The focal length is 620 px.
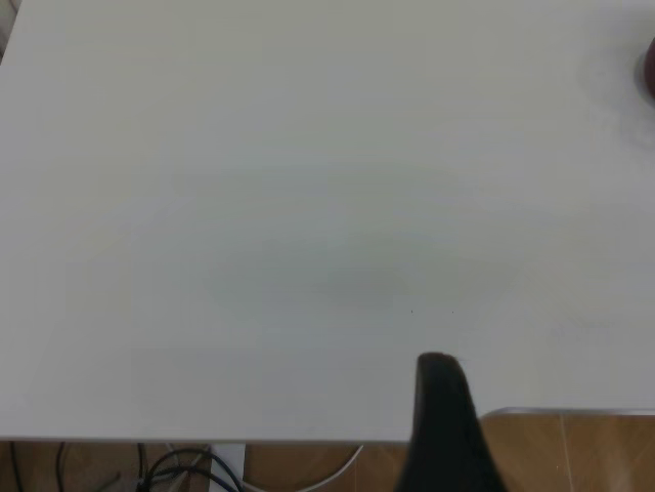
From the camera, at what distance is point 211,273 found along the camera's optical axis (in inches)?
20.03

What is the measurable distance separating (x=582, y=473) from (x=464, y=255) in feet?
2.69

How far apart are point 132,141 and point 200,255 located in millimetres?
133

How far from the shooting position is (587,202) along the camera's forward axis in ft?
1.74

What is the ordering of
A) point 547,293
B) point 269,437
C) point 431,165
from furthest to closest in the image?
point 431,165, point 547,293, point 269,437

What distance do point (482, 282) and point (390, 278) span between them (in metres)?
0.07

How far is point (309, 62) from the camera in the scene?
0.60 metres

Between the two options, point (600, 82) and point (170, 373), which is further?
point (600, 82)

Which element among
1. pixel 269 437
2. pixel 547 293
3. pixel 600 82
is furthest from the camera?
pixel 600 82

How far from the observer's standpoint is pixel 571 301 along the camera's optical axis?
1.618 feet

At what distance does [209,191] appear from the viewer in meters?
0.54

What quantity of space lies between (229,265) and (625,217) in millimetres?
330

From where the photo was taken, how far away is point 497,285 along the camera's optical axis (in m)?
0.50

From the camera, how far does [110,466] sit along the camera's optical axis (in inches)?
46.70

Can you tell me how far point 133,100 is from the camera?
0.58 meters

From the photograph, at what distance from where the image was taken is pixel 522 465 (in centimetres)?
114.8

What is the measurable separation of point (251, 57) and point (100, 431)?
14.22 inches

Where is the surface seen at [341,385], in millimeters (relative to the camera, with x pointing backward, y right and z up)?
(-467, 5, -99)

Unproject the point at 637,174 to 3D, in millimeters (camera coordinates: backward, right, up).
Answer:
(-543, 259, 68)

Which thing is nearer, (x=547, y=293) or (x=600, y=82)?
(x=547, y=293)

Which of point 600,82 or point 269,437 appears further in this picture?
point 600,82

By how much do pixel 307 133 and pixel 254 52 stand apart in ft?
0.36

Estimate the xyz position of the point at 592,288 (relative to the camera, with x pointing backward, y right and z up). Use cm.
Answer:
(-49.8, 20.3, -2.8)
